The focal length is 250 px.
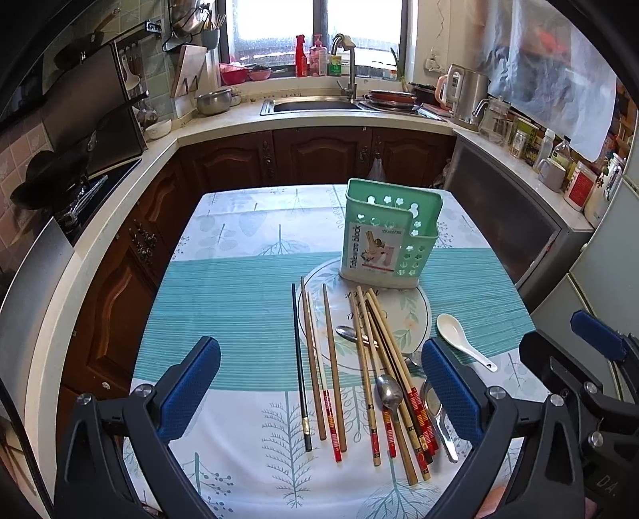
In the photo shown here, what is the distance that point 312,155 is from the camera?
869 mm

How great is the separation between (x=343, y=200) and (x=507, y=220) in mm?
598

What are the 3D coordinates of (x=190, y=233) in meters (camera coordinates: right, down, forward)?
(-0.277, -0.081, 0.480)

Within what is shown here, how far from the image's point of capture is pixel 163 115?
2.465ft

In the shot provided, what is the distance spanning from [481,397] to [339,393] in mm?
237

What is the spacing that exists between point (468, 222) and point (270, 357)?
1.760ft

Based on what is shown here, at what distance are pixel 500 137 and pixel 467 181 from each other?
30.2 centimetres

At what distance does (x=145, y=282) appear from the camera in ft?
1.78

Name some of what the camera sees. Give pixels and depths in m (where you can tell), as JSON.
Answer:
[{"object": "metal spoon", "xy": [389, 393], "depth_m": 0.262}, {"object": "table", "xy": [240, 311], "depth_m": 0.356}, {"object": "white ceramic spoon", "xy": [459, 335], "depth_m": 0.319}, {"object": "sink", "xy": [316, 106]}, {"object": "round placemat", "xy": [411, 319], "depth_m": 0.348}, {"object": "green utensil holder", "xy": [389, 236], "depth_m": 0.309}]

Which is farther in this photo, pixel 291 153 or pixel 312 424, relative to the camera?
pixel 291 153

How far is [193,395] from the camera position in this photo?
3.29 inches

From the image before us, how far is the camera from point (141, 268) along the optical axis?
52.6 cm

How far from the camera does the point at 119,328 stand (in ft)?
1.31

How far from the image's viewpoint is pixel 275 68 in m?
1.06

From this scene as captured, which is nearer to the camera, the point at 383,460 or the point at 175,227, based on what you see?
the point at 383,460

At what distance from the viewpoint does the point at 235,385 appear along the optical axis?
0.28 metres

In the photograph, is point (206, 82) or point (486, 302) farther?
point (206, 82)

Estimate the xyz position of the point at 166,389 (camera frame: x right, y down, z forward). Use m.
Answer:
(-0.056, 0.044, 0.070)
